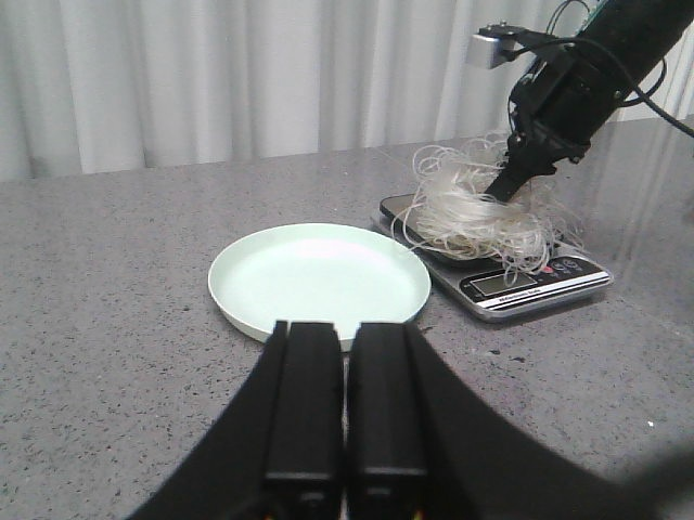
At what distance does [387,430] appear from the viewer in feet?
0.273

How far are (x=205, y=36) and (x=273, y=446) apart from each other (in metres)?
0.662

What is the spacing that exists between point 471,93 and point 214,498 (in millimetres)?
926

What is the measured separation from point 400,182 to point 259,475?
652 millimetres

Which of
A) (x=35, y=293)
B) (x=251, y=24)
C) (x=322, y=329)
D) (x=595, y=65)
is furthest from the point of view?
(x=251, y=24)

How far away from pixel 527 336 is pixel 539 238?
0.085 metres

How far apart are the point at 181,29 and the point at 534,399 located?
0.575 meters

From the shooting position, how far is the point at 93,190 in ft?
2.108

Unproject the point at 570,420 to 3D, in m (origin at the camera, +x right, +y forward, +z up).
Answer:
(0.139, 0.335, -0.116)

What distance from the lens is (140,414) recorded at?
1.068 ft

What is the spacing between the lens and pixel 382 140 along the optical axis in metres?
0.855

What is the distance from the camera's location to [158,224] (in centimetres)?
56.5

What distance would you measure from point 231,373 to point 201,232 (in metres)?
0.225

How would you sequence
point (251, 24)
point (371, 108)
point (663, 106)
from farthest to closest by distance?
point (663, 106) → point (371, 108) → point (251, 24)

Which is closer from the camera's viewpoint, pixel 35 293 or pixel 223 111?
pixel 35 293

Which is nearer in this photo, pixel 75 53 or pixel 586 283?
pixel 586 283

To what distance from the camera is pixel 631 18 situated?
0.358 metres

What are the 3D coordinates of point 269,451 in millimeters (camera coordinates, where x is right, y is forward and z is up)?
(-11, 75, -30)

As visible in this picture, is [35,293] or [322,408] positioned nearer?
[322,408]

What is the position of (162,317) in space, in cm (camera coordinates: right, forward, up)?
(-14.4, 41.5, -6.4)

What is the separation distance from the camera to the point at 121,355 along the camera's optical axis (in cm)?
37.4

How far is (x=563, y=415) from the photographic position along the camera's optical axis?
0.339m

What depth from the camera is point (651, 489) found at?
292 millimetres
